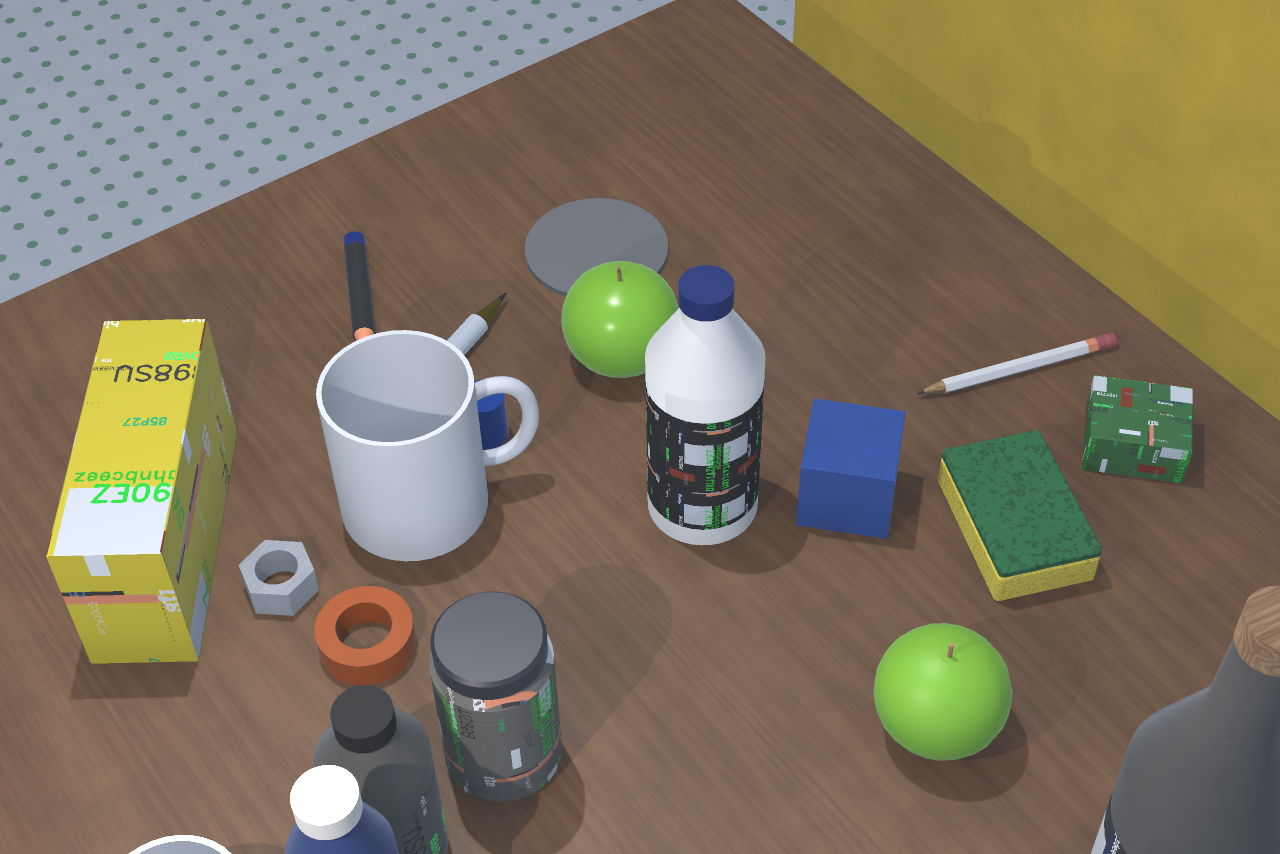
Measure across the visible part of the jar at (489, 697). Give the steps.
Physical span ~ 6.1 cm
Edge pixels: (435, 703), (556, 690)
Apparent span = sqrt((556 - 435)**2 + (703 - 690)**2) = 122 px
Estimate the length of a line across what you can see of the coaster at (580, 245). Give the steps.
Physical span ~ 9.7 cm
Edge pixels: (526, 259), (661, 226)
Apparent span = sqrt((661 - 526)**2 + (259 - 226)**2) = 139 px
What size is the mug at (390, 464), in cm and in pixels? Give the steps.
Physical span ~ 12.9 cm
Edge pixels: (349, 534), (459, 351)
Apparent span = sqrt((459 - 349)**2 + (534 - 351)**2) = 214 px
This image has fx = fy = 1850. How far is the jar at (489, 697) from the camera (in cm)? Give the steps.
Depth = focal length * physical span / apparent span = 1850 * 6.1 / 122 = 92.5 cm
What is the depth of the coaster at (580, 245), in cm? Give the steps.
Depth = focal length * physical span / apparent span = 1850 * 9.7 / 139 = 129.1 cm
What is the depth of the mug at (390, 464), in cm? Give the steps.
Depth = focal length * physical span / apparent span = 1850 * 12.9 / 214 = 111.5 cm
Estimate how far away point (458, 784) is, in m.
0.986
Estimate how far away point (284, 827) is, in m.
0.979
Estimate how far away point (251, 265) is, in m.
1.265
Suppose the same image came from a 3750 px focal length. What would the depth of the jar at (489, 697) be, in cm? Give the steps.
Depth = focal length * physical span / apparent span = 3750 * 6.1 / 122 = 187.5 cm
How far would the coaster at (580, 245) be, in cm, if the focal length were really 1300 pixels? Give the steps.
Depth = focal length * physical span / apparent span = 1300 * 9.7 / 139 = 90.7 cm
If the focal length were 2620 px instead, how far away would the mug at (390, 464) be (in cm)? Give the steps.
Depth = focal length * physical span / apparent span = 2620 * 12.9 / 214 = 157.9 cm
